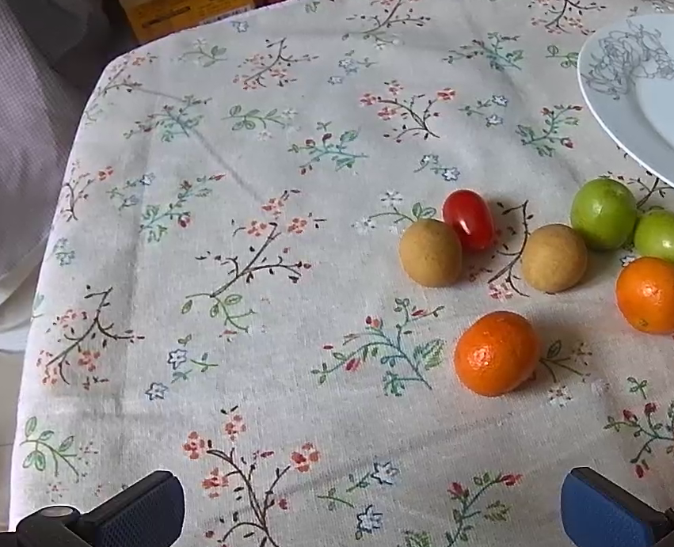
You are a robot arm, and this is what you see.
> From this vantage point, how far off is pixel (606,310)? Reply in plain English.
The camera is separated from pixel (606,310) by 22.7 cm.
> What's the camera's distance to pixel (329,375)? Reply in plain English.
Measured from the camera, pixel (329,375) is 23.0 cm away.
> Pixel (5,251) is how far from the camera? Reply in plain English.
Judging by eye, pixel (5,251) is 55.7 cm from the camera.
